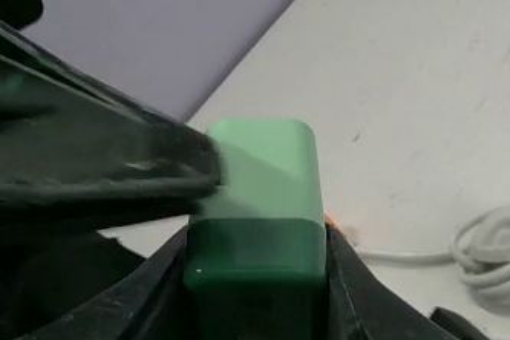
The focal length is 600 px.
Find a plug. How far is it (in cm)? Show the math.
Pixel: (258, 239)
Edge pixels: (184, 275), (325, 275)
Size in the image = 325 - 184 = 141 px
Physical size ≈ 2.5 cm
Distance = focal length * physical size / size in the image = 600 * 2.5 / 141 = 10.6 cm
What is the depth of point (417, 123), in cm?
50.3
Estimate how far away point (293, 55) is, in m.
0.652
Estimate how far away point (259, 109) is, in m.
0.623
